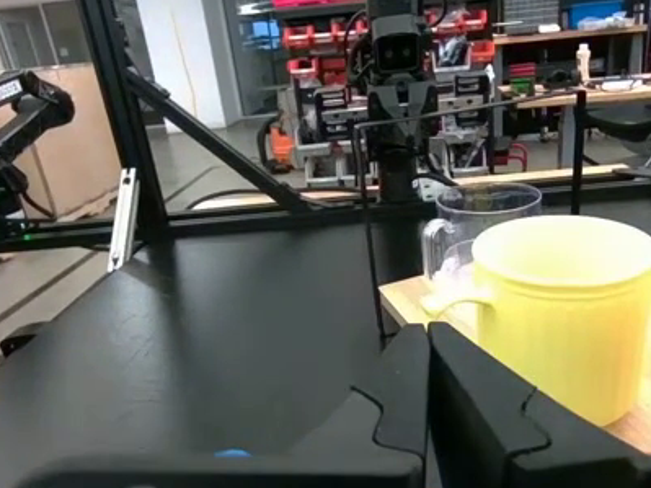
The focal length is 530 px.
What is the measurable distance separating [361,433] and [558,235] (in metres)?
0.22

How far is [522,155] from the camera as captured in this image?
324.7 cm

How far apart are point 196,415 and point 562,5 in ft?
12.07

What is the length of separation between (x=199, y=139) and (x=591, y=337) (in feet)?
2.03

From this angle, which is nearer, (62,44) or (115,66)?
(115,66)

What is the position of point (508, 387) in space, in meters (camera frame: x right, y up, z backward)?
(0.026, -0.020, -0.072)

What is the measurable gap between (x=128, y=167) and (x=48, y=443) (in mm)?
442

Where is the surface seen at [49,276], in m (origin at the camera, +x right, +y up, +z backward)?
(-1.515, -0.182, -3.058)

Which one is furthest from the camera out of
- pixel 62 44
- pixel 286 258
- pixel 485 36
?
pixel 62 44

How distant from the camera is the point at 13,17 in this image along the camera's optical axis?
4.43 meters

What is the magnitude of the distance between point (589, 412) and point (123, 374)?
1.194 feet

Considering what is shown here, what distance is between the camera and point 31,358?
0.50 m

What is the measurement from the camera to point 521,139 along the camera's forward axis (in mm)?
3612

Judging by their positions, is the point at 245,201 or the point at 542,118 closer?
the point at 245,201

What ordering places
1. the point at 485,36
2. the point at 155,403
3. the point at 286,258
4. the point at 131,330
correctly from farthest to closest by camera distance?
the point at 485,36 → the point at 286,258 → the point at 131,330 → the point at 155,403

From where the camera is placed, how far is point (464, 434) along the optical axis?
7.4cm

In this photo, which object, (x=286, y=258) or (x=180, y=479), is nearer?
(x=180, y=479)

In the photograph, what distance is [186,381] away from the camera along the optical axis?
42.8 centimetres

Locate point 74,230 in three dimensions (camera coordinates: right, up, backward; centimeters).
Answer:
(-36.9, 1.9, -81.6)

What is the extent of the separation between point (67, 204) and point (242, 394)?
3.58 m

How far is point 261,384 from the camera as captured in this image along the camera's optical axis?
1.337 ft

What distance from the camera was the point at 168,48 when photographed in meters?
4.91

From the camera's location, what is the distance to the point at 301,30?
2.25 metres
